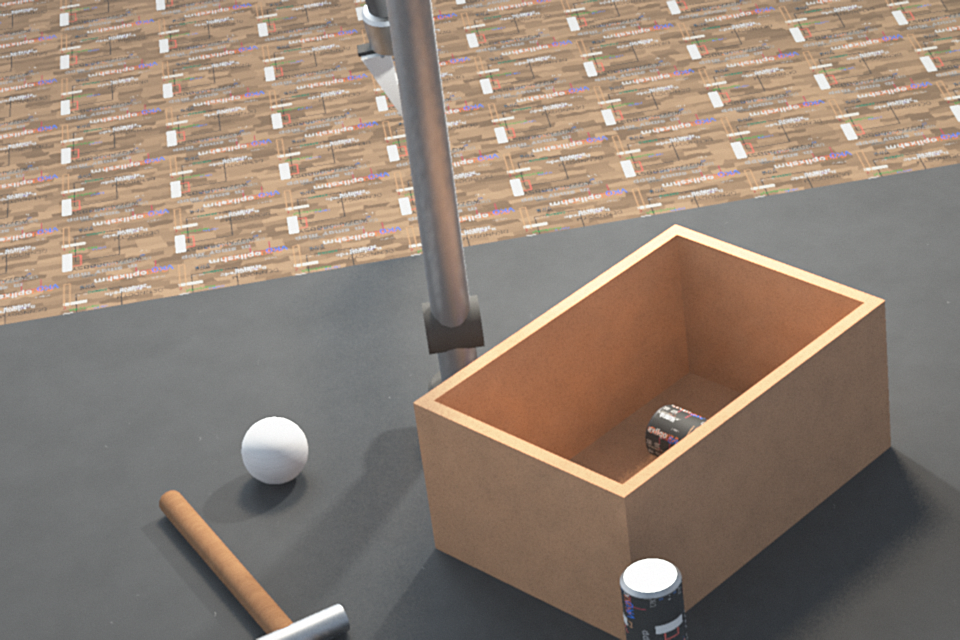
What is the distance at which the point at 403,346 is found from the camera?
2.958 meters

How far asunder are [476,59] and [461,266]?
103.53 inches

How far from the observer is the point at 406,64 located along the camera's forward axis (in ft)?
8.268

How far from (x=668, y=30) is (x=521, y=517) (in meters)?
2.912

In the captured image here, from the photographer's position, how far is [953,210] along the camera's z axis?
3064 mm

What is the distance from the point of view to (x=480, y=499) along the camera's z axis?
255.5 cm

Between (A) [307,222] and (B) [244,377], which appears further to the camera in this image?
(A) [307,222]

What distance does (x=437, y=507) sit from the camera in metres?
2.613

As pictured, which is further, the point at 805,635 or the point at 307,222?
the point at 307,222

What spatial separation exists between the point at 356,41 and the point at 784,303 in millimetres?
2843

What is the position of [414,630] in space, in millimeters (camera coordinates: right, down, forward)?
(-61, 287, 2546)

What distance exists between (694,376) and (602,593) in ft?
1.363

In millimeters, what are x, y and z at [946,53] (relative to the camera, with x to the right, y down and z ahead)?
(867, -495, 5109)

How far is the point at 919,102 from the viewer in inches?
195.39

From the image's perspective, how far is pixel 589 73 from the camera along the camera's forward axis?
520.5 centimetres

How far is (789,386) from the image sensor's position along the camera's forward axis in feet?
8.322
